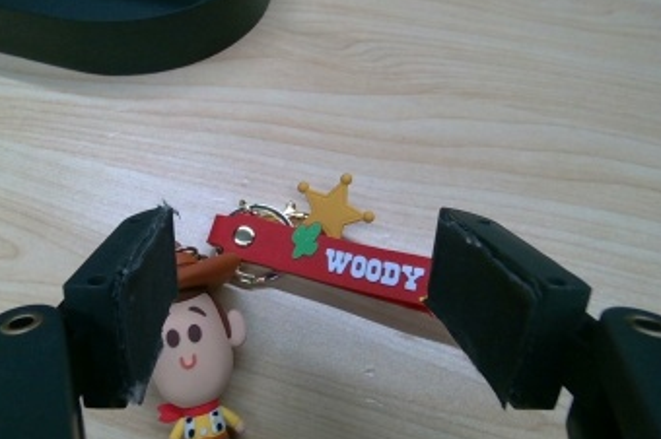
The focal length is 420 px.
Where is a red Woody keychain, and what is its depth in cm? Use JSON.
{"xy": [286, 239], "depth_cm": 15.0}
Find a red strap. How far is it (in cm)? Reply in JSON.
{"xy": [383, 274], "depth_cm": 14.2}
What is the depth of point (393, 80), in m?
0.205
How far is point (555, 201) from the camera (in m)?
0.173
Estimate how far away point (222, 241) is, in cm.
15.2
